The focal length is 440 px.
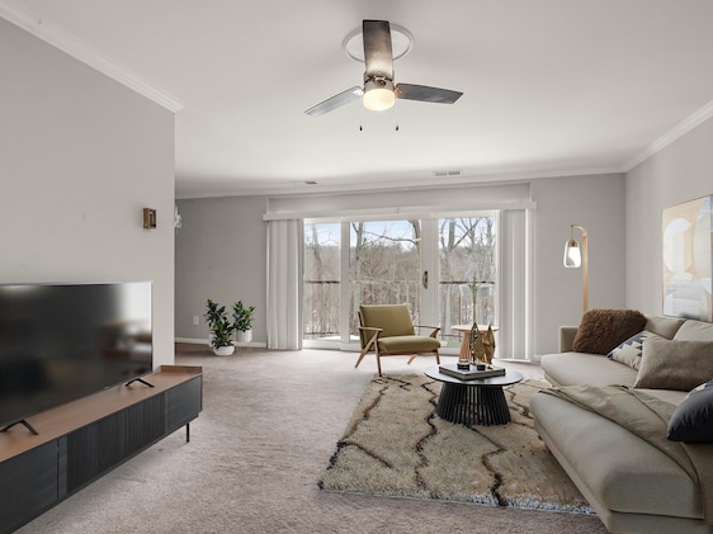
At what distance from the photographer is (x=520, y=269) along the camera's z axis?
581 centimetres

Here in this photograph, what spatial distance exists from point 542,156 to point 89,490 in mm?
5070

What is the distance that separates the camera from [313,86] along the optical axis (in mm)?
3061

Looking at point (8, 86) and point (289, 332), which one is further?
point (289, 332)

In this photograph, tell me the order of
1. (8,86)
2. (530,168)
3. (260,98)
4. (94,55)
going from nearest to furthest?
(8,86) < (94,55) < (260,98) < (530,168)

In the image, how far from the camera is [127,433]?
2368mm

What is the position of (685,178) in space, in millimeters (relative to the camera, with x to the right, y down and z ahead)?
(2901, -782, 3976)

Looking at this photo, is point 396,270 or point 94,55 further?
point 396,270

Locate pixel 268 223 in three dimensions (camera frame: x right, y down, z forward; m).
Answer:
(-1.37, -0.67, 6.75)

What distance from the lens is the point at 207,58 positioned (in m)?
2.66

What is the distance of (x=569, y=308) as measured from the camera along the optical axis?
5590 millimetres

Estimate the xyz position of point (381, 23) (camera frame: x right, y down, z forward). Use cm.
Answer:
(12, -116, 211)

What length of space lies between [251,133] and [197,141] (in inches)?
25.1

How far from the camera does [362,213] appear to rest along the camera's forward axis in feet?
21.2

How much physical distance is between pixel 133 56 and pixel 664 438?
341cm

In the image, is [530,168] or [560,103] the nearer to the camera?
[560,103]

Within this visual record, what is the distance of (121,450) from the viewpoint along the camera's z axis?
2313mm

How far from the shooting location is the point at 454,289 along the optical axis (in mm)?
6222

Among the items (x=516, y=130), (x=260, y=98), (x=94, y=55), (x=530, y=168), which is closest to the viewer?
(x=94, y=55)

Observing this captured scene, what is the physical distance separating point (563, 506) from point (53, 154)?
3309 millimetres

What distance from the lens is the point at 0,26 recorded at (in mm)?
2121

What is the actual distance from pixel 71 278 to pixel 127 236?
21.1 inches

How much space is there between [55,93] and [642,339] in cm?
451
